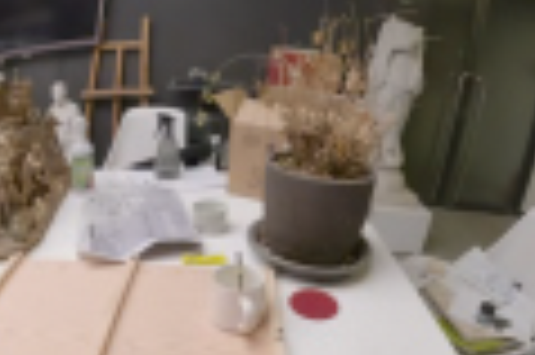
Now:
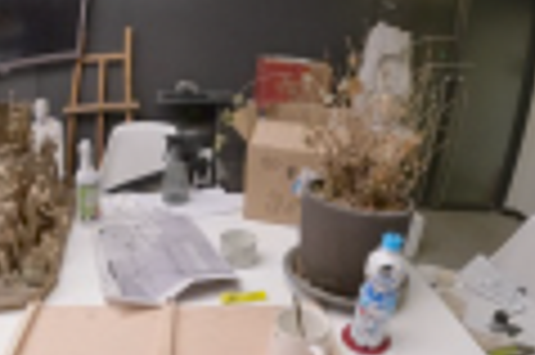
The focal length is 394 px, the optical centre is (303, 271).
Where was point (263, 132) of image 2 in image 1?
[246, 111]
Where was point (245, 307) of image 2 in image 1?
[202, 269]
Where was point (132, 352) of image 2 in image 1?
[89, 299]
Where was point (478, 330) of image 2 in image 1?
[464, 320]
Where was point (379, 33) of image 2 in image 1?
[390, 28]
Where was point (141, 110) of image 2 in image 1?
[155, 96]
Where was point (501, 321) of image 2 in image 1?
[487, 312]
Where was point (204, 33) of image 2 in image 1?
[220, 24]
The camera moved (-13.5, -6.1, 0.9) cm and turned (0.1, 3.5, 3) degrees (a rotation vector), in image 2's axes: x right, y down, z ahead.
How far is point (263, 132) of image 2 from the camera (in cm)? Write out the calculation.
Same point in image 1: (246, 111)
Lens distortion: too large to triangulate
Depth: about 100.7 cm
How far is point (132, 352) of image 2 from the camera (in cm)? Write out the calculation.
Same point in image 1: (89, 299)
Lens distortion: too large to triangulate
Depth: about 58.4 cm
